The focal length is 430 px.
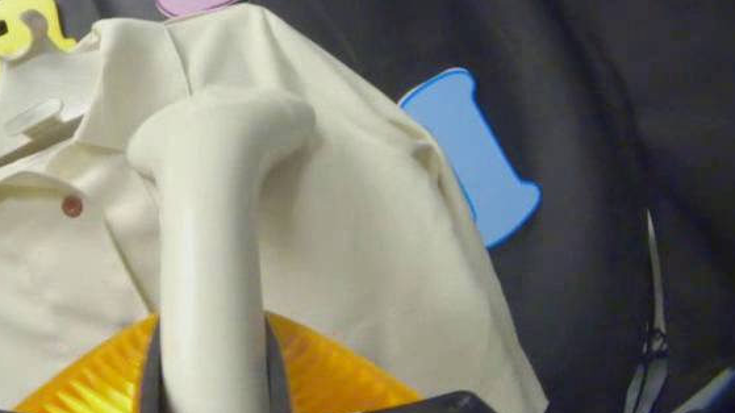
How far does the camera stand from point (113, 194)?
218 millimetres

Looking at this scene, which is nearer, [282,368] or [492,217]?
[282,368]

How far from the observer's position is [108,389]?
8.6 centimetres

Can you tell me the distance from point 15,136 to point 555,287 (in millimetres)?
753

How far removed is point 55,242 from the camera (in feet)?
0.666

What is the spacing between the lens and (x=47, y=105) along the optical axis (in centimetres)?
22.3

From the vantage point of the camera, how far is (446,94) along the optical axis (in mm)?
687

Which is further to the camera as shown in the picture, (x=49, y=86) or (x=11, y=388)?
(x=49, y=86)

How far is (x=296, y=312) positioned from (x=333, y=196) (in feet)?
0.259

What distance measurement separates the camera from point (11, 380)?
178 mm

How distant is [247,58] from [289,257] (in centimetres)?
15.7

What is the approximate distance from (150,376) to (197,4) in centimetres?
68.2

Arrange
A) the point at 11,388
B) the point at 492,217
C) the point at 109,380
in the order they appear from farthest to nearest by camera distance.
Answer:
the point at 492,217
the point at 11,388
the point at 109,380

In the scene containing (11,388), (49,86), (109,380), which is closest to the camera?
(109,380)

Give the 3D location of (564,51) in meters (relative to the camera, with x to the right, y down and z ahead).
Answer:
(0.396, -0.293, 0.708)

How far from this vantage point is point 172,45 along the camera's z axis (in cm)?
25.8

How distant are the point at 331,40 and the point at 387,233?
50.2 cm

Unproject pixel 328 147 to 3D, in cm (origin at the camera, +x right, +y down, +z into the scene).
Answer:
(-2.4, -4.1, 26.0)

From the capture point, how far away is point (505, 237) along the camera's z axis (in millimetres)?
672

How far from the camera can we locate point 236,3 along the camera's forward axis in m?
0.599

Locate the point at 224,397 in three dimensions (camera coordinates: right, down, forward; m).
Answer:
(-0.032, 0.060, 0.101)

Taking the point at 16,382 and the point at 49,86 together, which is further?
the point at 49,86

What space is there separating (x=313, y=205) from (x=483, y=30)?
0.629 meters
